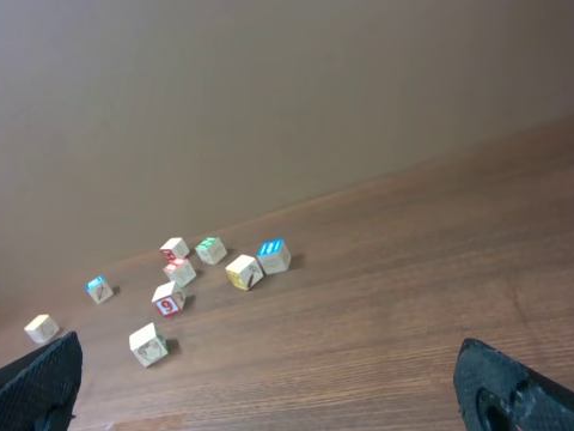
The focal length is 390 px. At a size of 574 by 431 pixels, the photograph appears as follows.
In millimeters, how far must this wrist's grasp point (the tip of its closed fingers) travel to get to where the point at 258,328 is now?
328

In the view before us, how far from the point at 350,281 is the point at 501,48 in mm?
372

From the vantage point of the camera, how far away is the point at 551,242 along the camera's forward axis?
1.183 feet

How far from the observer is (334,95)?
0.565 meters

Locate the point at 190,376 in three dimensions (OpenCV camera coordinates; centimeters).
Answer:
(-9.7, 16.2, 38.5)

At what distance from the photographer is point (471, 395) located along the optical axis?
90 millimetres

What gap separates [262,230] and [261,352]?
0.263 m

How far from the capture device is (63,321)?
0.609 metres

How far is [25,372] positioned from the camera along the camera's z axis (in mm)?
71

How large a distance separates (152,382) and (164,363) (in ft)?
0.081

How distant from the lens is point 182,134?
0.615m

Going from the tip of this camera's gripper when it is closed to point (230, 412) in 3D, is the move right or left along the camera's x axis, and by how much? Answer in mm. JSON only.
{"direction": "left", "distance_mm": 44}

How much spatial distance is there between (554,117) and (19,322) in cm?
92.9

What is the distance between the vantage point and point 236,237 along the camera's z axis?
632mm

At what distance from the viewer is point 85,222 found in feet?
2.355

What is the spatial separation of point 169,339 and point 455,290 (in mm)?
318

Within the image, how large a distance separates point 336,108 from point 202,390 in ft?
1.361

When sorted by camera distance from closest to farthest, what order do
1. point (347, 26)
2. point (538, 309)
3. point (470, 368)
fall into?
point (470, 368)
point (538, 309)
point (347, 26)

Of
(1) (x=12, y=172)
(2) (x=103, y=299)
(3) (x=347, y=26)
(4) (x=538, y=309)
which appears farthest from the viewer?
(1) (x=12, y=172)

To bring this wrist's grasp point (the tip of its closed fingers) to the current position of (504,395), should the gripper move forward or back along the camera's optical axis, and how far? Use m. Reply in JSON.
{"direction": "back", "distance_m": 0.017}

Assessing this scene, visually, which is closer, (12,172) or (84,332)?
(84,332)

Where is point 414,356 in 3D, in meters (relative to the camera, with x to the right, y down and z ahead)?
(0.100, 0.111, 0.310)

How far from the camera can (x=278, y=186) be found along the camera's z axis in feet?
2.111

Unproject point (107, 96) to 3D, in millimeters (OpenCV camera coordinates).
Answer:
(-284, -188, 596)

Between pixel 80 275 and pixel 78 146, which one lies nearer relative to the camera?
pixel 78 146

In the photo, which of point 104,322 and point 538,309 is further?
point 104,322

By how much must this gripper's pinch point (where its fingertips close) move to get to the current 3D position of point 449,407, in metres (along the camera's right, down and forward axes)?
(0.113, 0.094, 0.170)
